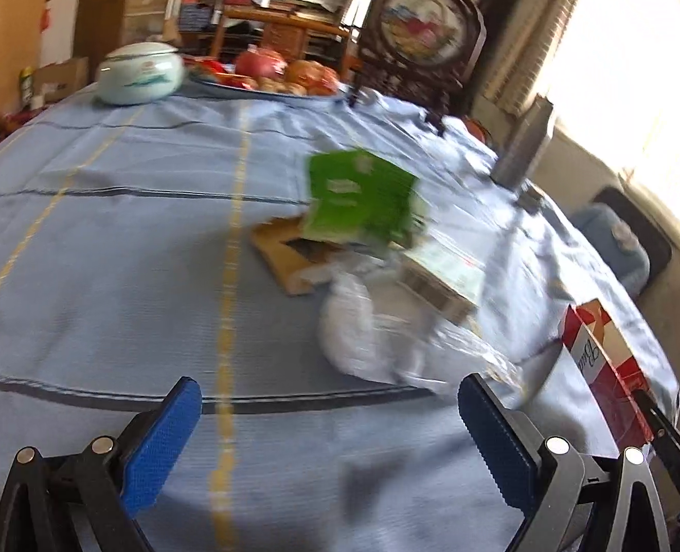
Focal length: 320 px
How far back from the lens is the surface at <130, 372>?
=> 4.5 inches.
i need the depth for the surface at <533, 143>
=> 17.7 inches.
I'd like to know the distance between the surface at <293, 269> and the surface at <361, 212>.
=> 2.1 inches.
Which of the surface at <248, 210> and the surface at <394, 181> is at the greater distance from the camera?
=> The surface at <248, 210>.
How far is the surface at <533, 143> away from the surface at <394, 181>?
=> 18.3 inches.
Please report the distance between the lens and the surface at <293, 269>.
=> 7.3 inches.
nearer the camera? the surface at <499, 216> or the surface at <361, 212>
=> The surface at <361, 212>.
